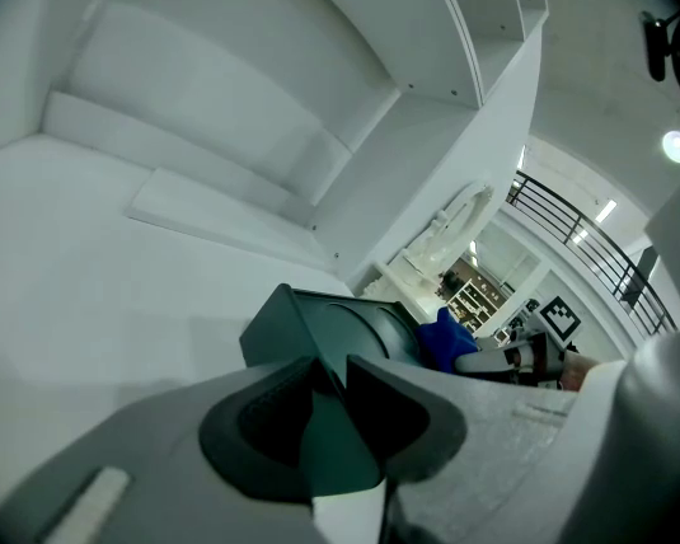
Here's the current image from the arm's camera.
depth to point (495,238)	305.3 cm
deeper of point (223,305) and point (399,145)	point (399,145)
camera depth of point (493,322)	261.0 cm
camera-to-point (395,142) distance	40.9 cm
